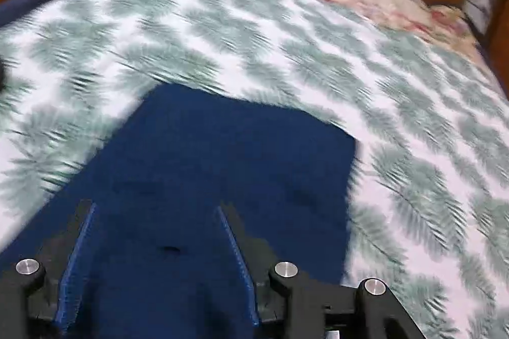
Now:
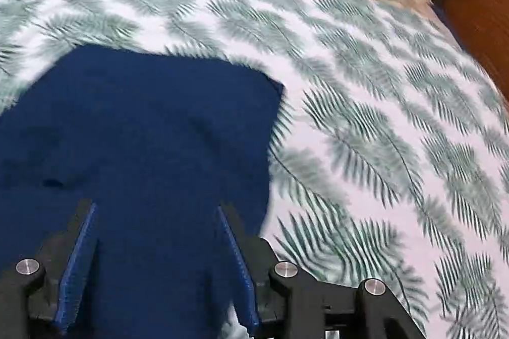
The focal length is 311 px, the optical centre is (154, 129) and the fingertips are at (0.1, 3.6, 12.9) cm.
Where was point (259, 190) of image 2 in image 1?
[336, 247]
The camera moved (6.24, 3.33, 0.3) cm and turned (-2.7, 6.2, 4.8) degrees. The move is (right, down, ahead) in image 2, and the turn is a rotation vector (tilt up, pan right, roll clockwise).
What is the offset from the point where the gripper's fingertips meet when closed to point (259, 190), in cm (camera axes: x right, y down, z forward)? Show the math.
Match in image 1: (336, 247)
Lens distortion: too large to triangulate
Depth by eye ≈ 27.5 cm
Right of the camera ≈ 9.8 cm
Down from the camera ≈ 5.7 cm
Offset = (right, down, depth) − fingertips = (9.8, 5.7, 27.5) − (0.1, 3.6, 12.9) = (9.7, 2.1, 14.6) cm
Between the fingers? no
